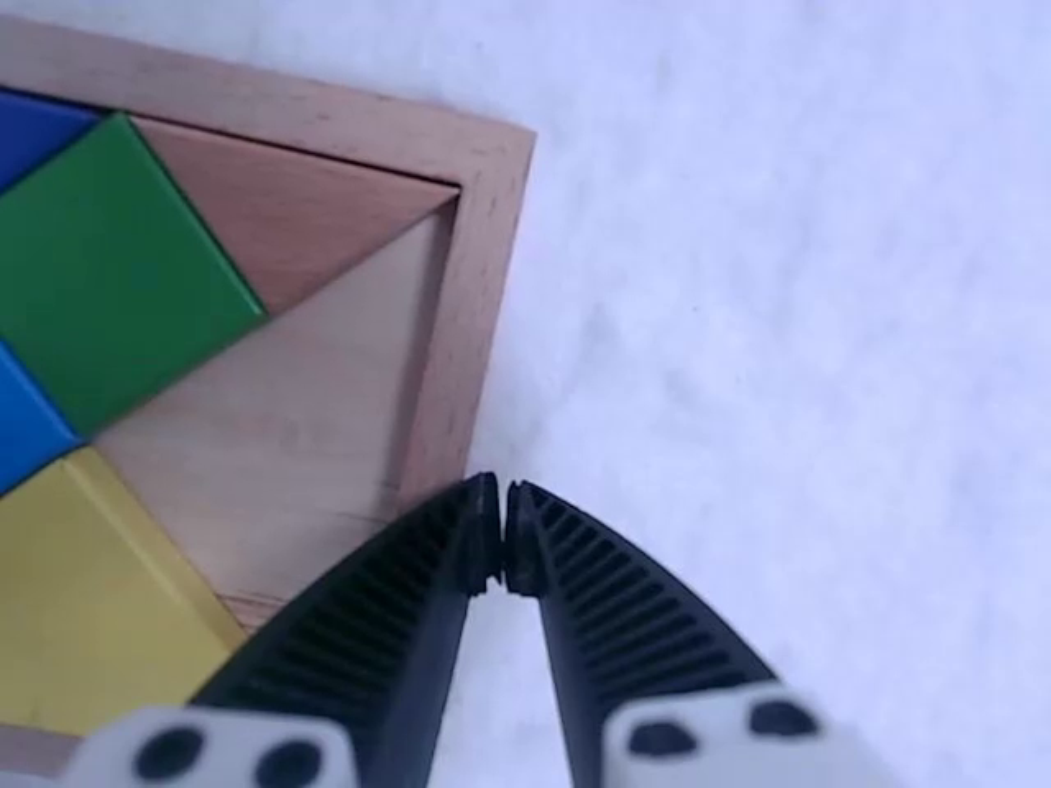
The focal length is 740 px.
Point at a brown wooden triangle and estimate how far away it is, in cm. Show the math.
Location: (304, 206)
Edge pixels: (262, 301), (296, 151)
Size in pixels = sqrt((296 - 262)^2 + (301 - 151)^2) = 154 px
Physical size ≈ 2.4 cm
Depth = focal length * physical size / size in pixels = 740 * 2.4 / 154 = 11.5 cm
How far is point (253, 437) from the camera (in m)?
0.13
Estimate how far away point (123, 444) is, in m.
0.13
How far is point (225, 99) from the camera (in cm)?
11.3
